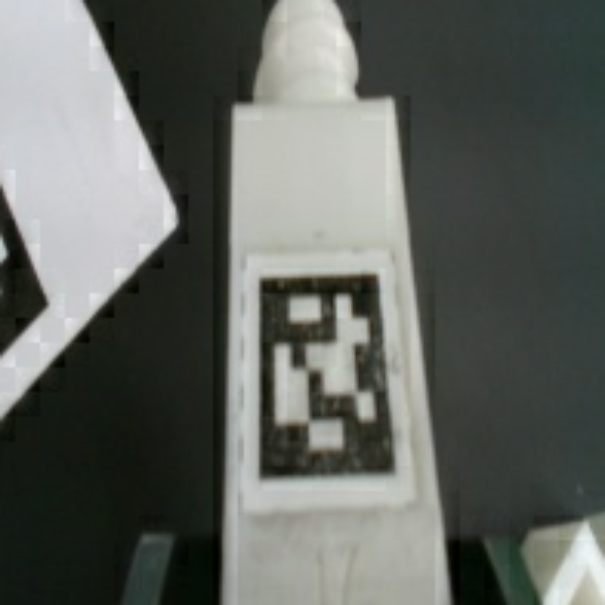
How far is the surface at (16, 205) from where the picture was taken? 17.9 cm
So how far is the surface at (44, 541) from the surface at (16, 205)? 7.0 cm
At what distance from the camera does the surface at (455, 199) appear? 22.2 cm
